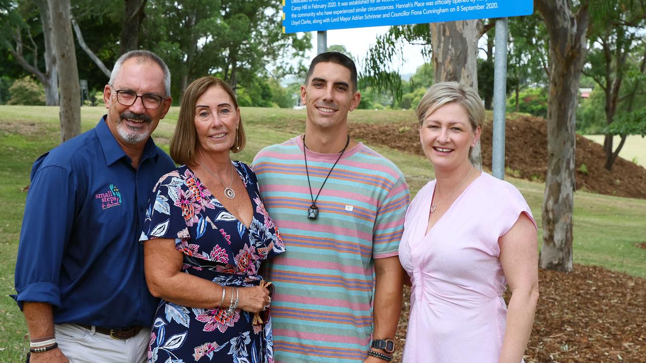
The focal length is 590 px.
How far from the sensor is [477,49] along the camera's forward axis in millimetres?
5469

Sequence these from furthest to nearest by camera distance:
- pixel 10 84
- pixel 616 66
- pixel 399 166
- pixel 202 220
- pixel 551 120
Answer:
pixel 10 84, pixel 616 66, pixel 399 166, pixel 551 120, pixel 202 220

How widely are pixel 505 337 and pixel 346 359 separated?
2.72ft

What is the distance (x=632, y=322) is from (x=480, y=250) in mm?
5542

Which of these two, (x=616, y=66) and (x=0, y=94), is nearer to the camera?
(x=616, y=66)

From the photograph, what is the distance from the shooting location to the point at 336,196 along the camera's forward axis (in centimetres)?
314

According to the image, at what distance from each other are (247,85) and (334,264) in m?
35.1

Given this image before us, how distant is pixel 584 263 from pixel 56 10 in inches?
467

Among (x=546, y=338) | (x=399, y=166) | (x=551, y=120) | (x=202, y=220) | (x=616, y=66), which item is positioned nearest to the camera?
(x=202, y=220)

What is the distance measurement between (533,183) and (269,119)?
39.7ft

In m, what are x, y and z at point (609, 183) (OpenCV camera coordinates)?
(13.88, 0.11, 28.33)

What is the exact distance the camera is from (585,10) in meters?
9.15

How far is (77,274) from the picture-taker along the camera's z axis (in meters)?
2.76

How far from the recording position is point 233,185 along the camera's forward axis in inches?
120

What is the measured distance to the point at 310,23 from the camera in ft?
15.2

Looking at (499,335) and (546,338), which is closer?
(499,335)

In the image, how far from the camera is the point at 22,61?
1340 inches

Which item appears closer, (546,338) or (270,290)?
(270,290)

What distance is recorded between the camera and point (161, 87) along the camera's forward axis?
3041 millimetres

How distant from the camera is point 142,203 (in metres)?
2.90

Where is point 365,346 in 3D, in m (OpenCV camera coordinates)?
(0.22, 0.87, 3.09)

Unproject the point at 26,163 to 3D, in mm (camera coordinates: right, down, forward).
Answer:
(-8317, -503, 16422)

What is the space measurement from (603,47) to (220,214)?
28100mm
